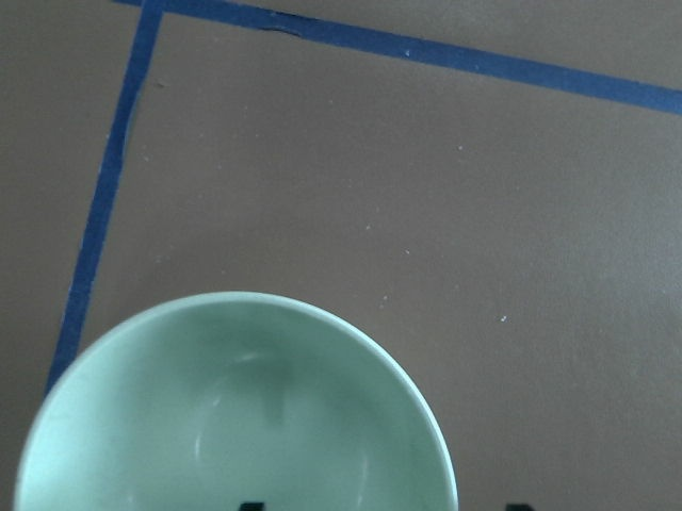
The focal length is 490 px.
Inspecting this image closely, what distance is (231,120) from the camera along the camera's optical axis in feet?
0.689

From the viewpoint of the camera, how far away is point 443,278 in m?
0.203

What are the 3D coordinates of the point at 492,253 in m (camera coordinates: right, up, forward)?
(0.062, 0.000, 0.203)

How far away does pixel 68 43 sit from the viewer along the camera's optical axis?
21.5 cm

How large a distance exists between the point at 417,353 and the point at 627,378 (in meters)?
0.085

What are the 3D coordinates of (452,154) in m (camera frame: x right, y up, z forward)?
(0.046, 0.041, 0.206)

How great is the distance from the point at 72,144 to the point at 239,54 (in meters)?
0.082

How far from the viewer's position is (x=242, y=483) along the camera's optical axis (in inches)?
7.85

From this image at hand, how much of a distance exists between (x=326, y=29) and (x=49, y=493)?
7.95 inches

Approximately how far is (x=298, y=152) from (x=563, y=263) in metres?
0.119

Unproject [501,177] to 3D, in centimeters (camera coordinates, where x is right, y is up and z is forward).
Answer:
(6.6, 3.2, 20.5)

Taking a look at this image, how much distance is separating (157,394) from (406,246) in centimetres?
11.3

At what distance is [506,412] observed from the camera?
200 millimetres

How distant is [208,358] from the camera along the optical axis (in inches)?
7.55

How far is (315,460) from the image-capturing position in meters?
0.201

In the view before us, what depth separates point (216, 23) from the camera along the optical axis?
0.697 feet

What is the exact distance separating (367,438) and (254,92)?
0.152 meters

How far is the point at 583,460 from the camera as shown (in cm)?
19.8

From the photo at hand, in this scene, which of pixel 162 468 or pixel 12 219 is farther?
pixel 12 219
